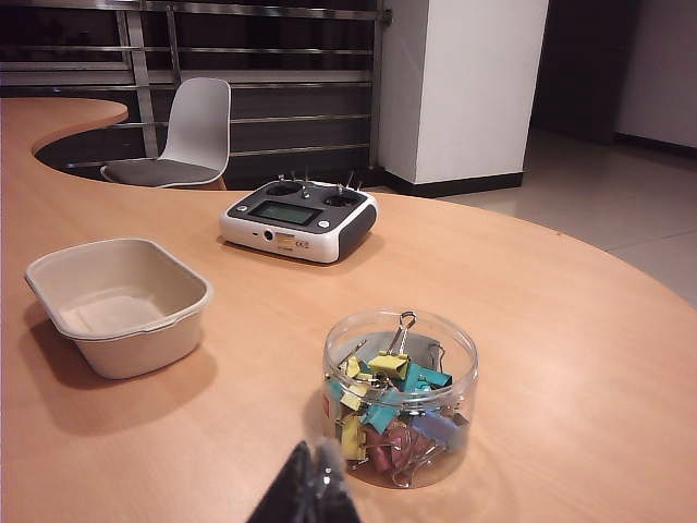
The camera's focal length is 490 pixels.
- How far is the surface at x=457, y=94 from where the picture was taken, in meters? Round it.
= 3.26
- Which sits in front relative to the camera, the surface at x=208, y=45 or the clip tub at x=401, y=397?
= clip tub at x=401, y=397
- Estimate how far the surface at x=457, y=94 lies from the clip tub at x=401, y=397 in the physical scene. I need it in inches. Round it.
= 129
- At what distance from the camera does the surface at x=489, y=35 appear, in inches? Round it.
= 125
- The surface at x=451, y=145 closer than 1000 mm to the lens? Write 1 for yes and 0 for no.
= 0
